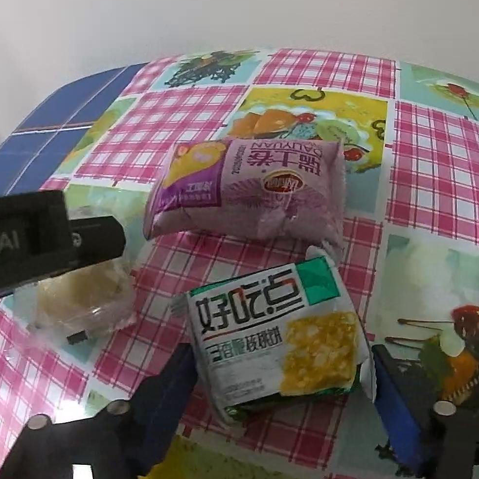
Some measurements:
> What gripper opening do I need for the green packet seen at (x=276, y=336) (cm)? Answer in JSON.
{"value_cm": 6.0}
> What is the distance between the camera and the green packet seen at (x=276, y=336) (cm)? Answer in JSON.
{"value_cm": 10.2}
